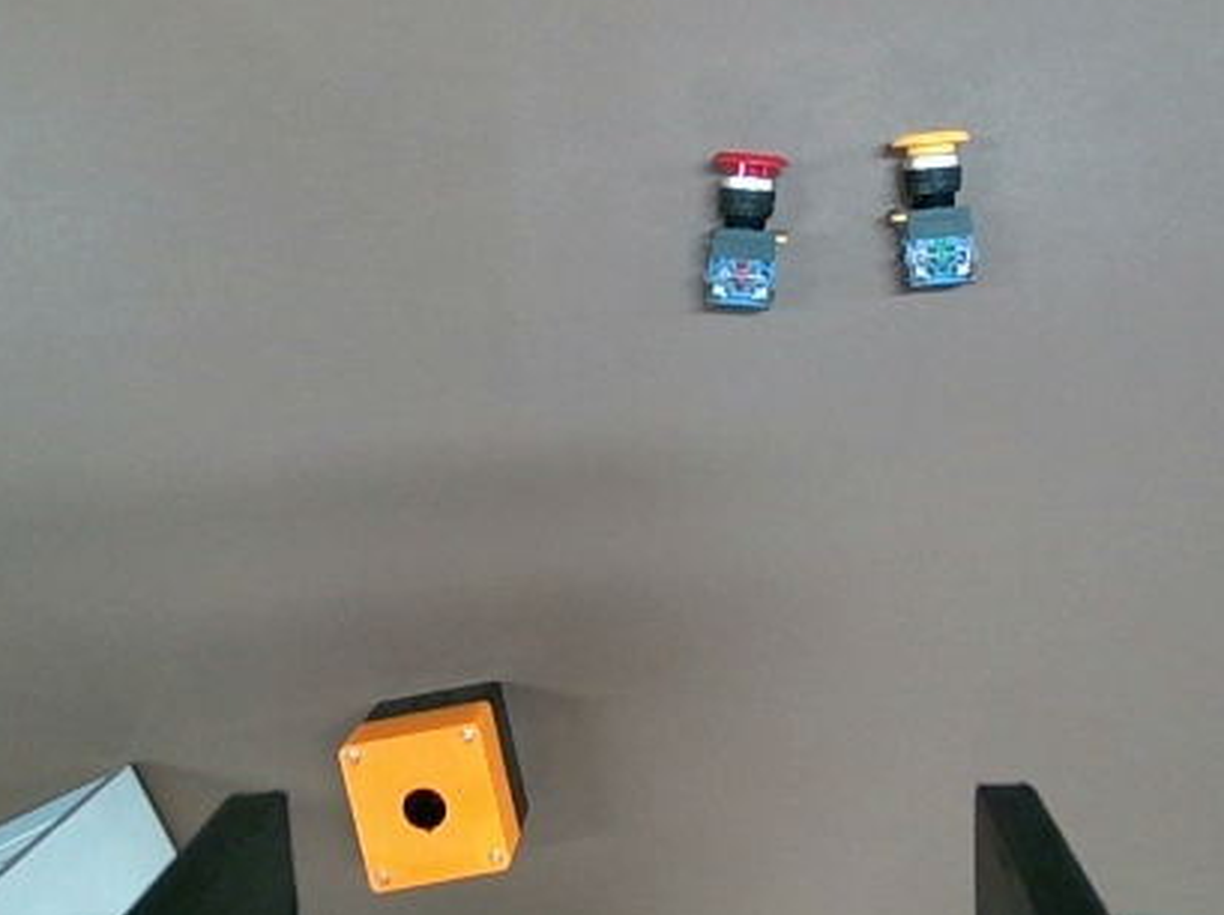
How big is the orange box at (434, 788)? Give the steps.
Actual size ≈ 9.1 cm
Edges: (415, 699), (454, 877)
Size in the image = √((454 − 415)² + (877 − 699)²) = 182 px
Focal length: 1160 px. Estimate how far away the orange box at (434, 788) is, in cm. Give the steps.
Depth = focal length × actual size / size in the image = 1160 × 9.1 / 182 = 58.0 cm
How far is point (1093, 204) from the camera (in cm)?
60.0
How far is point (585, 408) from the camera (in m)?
0.614
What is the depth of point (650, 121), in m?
0.598
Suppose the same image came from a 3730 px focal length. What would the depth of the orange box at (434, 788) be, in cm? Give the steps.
Depth = focal length × actual size / size in the image = 3730 × 9.1 / 182 = 186.5 cm
